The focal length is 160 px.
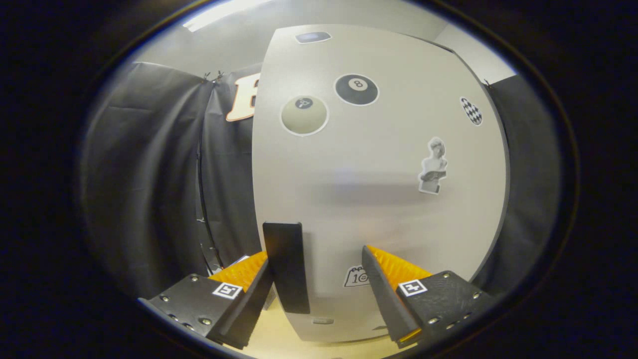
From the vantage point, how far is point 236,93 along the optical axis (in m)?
0.666

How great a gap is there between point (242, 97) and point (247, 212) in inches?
27.70

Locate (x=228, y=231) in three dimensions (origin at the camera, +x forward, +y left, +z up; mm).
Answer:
(756, 513, -285)

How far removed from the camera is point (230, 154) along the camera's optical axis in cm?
71.5

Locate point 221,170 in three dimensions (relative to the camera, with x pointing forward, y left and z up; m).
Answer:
(0.708, 0.508, 0.088)

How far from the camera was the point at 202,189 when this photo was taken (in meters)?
0.715

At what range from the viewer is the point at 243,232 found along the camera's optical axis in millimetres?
779

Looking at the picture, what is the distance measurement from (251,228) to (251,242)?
0.307 feet

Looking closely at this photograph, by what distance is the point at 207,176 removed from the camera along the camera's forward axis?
707 mm

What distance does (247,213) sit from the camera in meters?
0.795

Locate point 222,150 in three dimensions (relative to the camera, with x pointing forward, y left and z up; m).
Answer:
(0.701, 0.510, 0.208)

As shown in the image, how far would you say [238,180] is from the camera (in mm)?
748

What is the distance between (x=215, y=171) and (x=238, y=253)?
0.526m

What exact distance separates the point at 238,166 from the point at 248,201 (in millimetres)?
216

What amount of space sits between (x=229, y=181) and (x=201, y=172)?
0.633 feet

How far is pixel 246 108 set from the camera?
2.225 ft

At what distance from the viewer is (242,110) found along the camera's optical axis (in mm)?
677
